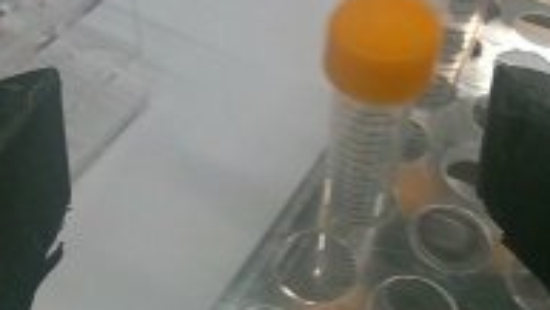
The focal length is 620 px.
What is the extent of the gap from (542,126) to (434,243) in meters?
0.066

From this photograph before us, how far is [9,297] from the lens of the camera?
0.261 ft

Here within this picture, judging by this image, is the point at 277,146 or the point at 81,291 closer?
the point at 81,291

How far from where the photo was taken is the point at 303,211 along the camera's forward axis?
0.155 meters

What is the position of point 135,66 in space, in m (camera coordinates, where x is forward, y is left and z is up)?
(0.284, 0.066, 0.042)

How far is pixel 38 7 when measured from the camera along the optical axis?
0.674 ft

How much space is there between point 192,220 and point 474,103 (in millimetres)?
112

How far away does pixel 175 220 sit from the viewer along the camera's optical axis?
237 mm

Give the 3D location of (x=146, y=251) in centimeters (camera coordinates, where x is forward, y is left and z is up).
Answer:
(22.8, 4.8, -3.5)

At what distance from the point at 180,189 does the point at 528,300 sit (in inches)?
5.54

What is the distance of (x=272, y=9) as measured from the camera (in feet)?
1.058

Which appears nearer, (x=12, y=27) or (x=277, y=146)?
(x=12, y=27)

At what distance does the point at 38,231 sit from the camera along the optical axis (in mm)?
88

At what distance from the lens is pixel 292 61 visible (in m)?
0.299

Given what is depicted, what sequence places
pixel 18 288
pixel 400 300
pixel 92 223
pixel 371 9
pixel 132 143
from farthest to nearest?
pixel 132 143 > pixel 92 223 > pixel 400 300 > pixel 371 9 > pixel 18 288

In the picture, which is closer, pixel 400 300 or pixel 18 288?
pixel 18 288

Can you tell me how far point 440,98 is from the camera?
181 mm

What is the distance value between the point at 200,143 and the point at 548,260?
0.184 meters

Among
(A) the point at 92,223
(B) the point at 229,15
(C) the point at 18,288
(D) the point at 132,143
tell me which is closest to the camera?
(C) the point at 18,288

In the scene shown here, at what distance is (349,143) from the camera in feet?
0.428

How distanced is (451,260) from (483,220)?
0.015 m

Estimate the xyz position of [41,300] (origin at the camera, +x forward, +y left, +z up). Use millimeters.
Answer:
(212, 81, -50)
